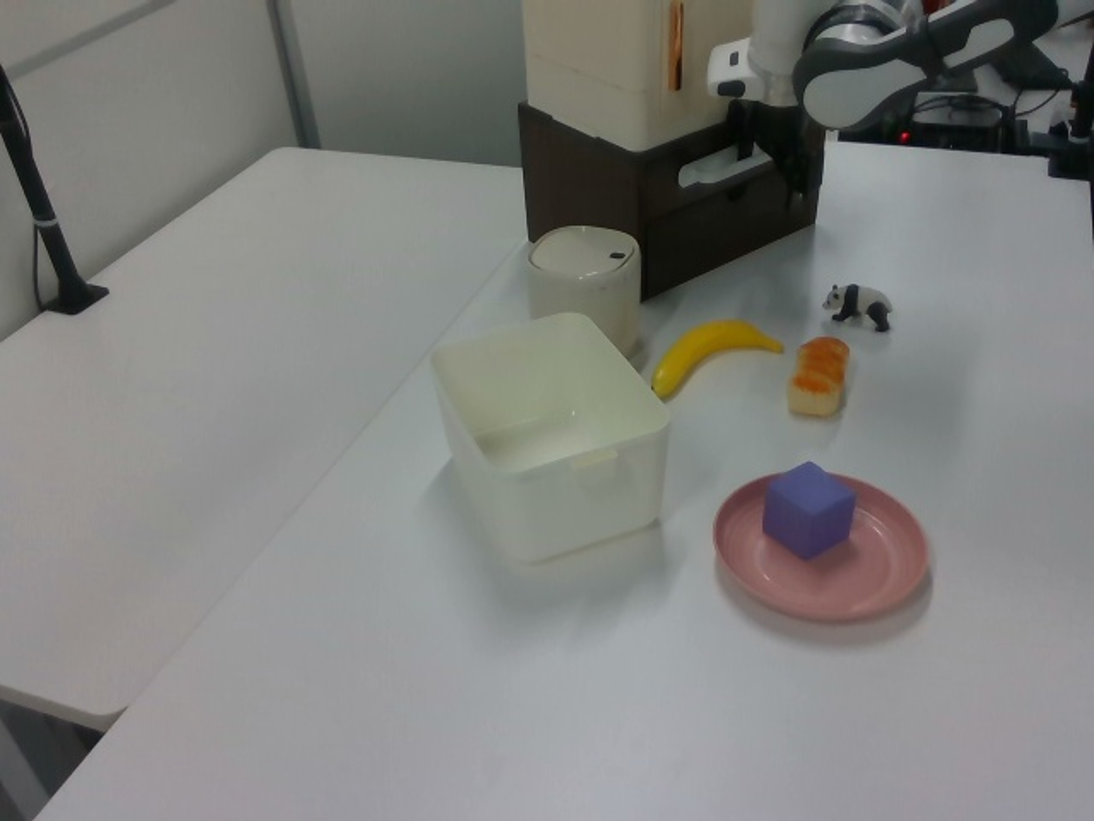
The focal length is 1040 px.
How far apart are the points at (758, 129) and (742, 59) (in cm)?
9.1
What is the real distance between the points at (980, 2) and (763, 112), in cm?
31.5
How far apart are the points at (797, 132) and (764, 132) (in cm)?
3.9
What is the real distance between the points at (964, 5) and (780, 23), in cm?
20.8
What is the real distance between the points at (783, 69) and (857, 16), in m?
0.115
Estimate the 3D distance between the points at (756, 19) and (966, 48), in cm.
24.6
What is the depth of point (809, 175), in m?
1.268
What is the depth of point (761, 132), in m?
1.251
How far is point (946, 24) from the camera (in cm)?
96.0
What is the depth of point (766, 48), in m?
1.147
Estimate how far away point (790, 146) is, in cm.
126.3
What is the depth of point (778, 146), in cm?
127.9
